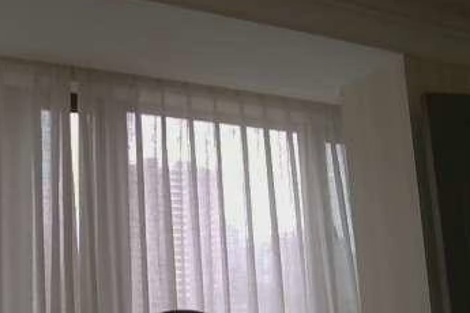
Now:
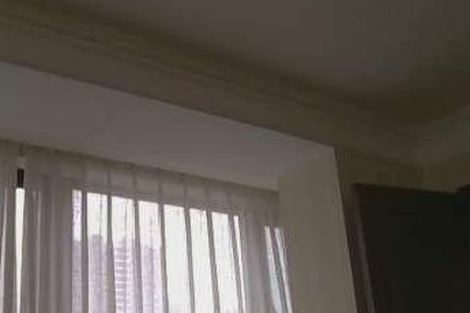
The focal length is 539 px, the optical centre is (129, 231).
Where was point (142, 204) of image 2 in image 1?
[197, 124]
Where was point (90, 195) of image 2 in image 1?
[144, 116]
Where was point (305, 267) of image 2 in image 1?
[368, 184]
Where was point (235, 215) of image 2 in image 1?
[293, 132]
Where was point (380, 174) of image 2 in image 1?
[454, 82]
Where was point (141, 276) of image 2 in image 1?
[197, 198]
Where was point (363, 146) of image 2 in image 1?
[435, 51]
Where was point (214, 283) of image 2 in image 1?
[272, 203]
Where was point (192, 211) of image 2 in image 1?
[249, 129]
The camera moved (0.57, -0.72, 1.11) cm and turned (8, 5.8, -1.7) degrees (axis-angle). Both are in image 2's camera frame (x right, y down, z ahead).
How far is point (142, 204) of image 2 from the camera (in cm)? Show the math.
Match in image 1: (197, 124)
Lens distortion: small
With the camera's turn undone = (197, 124) rotated by (-8, -5.8, 1.7) degrees = (143, 202)
Disparity in y = 202 - 204 = -2 px, too small to triangulate
Estimated depth ≈ 314.9 cm
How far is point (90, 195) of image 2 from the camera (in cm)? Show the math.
Match in image 1: (144, 116)
Lens distortion: small
With the camera's turn undone = (144, 116) rotated by (-8, -5.8, 1.7) degrees = (92, 192)
Disparity in y = 192 - 195 = -3 px, too small to triangulate
Estimated depth ≈ 300.9 cm
